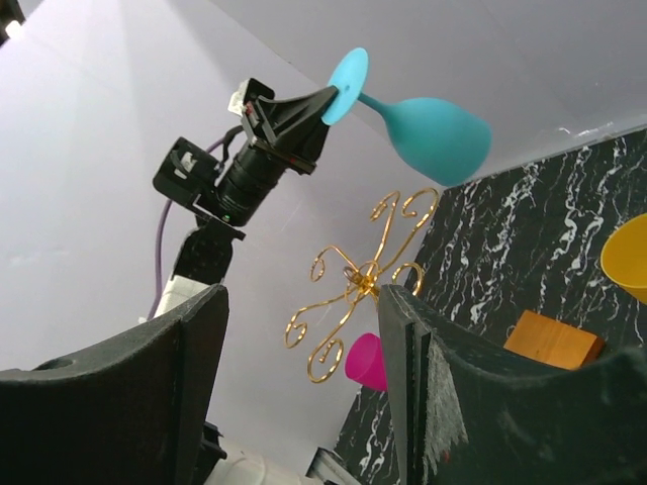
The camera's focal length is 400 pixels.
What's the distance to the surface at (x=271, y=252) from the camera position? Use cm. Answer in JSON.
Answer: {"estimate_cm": 87.6}
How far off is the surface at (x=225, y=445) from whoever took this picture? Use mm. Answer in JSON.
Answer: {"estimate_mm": 496}
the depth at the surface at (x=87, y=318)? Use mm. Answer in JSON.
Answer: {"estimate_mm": 722}
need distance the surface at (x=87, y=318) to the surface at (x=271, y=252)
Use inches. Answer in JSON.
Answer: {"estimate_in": 14.7}
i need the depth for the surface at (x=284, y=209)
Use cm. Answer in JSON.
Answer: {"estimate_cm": 89.7}
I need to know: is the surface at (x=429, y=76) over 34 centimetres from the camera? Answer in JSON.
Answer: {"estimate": true}
